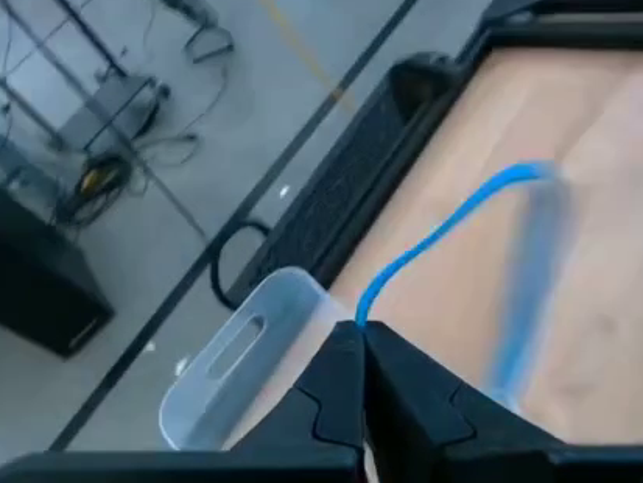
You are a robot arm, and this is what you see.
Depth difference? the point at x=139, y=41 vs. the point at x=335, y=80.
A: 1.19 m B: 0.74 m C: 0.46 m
A: 1.19 m

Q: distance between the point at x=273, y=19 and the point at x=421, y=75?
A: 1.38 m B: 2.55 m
B: 2.55 m

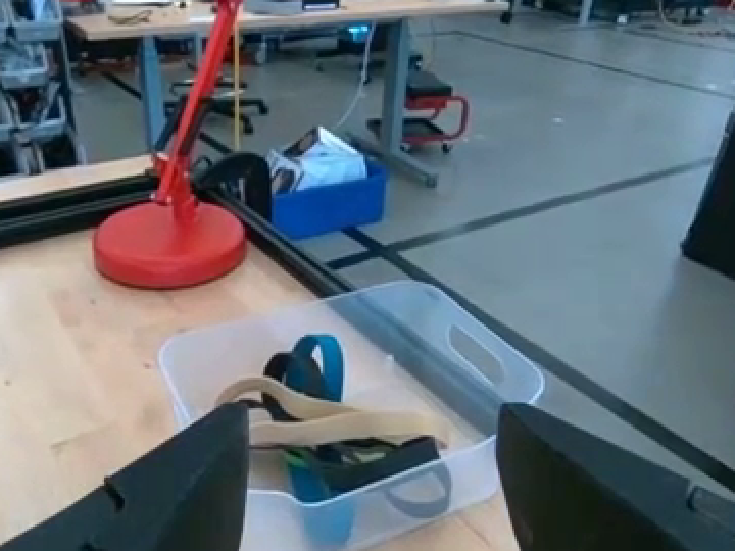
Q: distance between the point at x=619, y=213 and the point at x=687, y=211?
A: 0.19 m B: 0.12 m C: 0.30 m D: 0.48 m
C: 0.30 m

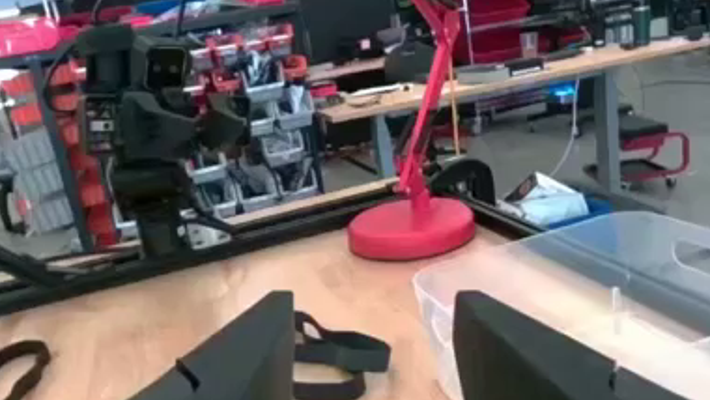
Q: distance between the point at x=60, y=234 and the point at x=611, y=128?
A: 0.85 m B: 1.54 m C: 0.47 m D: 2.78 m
D: 2.78 m

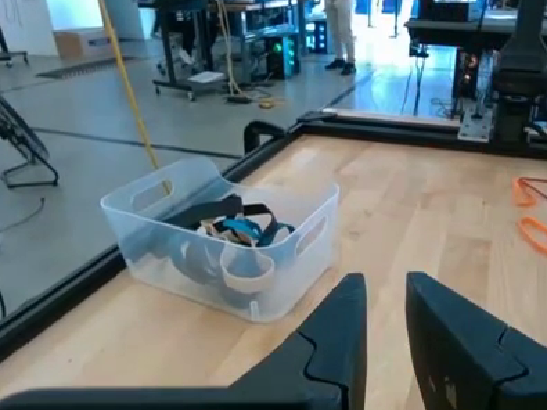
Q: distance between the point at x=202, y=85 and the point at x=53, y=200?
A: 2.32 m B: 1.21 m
A: 2.32 m

